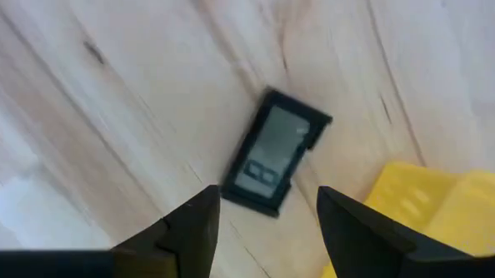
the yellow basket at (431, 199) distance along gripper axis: 1.0 centimeters
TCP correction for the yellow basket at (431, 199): 7.4 centimeters to the right, then 0.8 centimeters down
